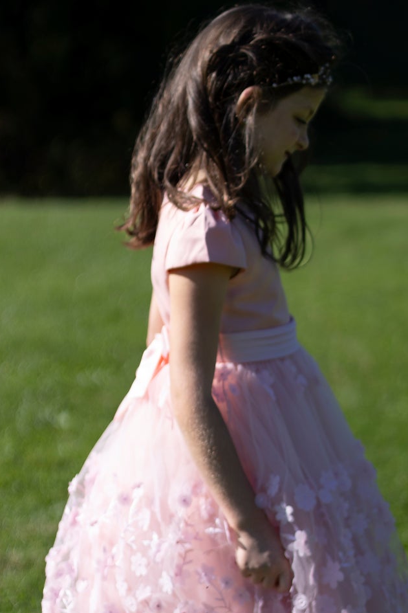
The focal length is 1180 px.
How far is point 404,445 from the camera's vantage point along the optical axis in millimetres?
5131

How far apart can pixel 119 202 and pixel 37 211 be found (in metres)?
2.76

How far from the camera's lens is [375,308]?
778 cm

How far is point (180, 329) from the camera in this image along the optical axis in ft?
6.91

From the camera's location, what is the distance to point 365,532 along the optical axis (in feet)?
7.38

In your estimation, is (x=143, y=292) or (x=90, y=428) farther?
(x=143, y=292)

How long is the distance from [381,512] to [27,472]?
245cm

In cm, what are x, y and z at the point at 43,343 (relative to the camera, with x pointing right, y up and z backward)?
(-86, -20, -642)

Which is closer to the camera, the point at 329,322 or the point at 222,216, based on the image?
the point at 222,216

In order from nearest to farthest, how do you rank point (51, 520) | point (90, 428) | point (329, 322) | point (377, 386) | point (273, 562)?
point (273, 562), point (51, 520), point (90, 428), point (377, 386), point (329, 322)

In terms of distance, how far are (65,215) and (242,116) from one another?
949 centimetres

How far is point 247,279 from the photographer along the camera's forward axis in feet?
7.27

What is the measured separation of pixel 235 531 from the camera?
2.09m

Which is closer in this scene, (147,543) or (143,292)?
(147,543)

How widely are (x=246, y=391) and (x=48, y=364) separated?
12.7 feet

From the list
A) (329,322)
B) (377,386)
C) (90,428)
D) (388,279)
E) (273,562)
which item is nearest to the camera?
(273,562)

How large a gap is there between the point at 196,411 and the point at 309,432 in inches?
11.0

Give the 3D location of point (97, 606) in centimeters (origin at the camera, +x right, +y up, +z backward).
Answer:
(-20, -56, -220)

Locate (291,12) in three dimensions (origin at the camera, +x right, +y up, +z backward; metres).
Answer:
(0.17, 0.57, -2.32)

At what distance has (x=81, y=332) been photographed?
6.66 m

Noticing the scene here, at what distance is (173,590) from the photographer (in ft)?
6.99

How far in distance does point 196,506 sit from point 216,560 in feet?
0.35

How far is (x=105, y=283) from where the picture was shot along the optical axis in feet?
26.2
